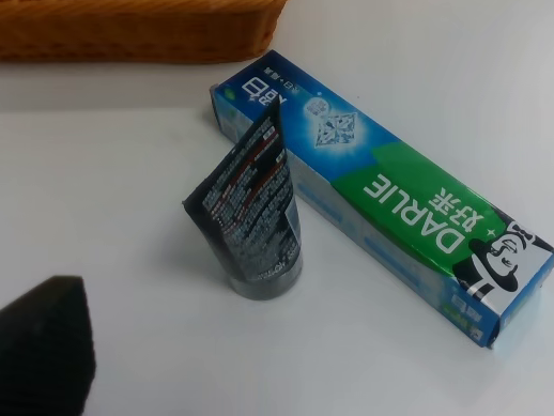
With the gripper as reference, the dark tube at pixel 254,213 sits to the left.
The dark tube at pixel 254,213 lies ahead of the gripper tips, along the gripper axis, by 19.6 cm.
